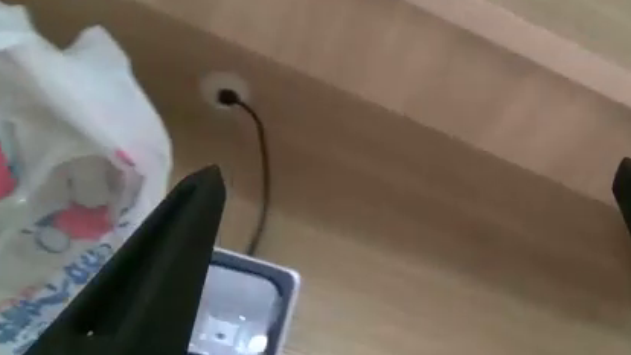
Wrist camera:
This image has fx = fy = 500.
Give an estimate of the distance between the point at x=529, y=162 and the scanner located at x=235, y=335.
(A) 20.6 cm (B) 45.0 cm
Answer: B
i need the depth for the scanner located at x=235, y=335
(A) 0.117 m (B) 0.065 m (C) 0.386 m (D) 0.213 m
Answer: C
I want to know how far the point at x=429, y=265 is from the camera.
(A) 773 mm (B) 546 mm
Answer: B
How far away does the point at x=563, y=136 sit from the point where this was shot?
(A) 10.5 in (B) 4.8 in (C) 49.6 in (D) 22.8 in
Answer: D
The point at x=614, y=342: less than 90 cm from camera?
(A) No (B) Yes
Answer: B
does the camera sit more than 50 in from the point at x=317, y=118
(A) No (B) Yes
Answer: A
